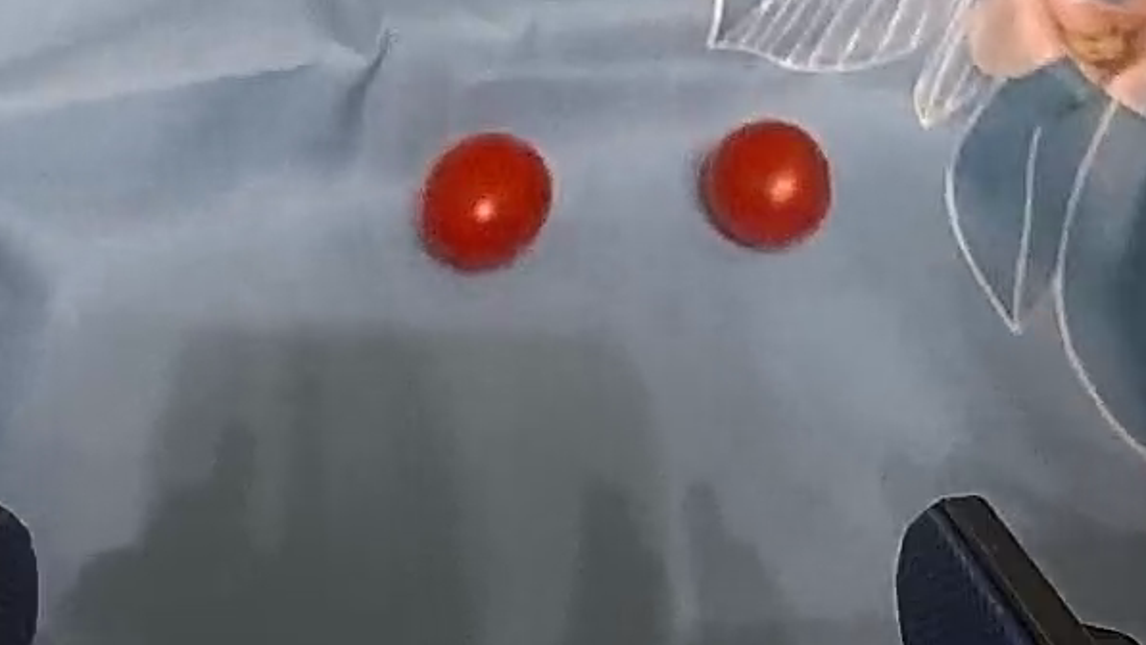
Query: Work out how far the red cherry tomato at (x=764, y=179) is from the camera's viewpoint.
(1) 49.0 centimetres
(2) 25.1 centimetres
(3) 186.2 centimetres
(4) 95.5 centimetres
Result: 2
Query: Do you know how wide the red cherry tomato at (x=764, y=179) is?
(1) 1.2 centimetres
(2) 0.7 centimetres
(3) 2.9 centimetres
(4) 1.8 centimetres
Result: 3
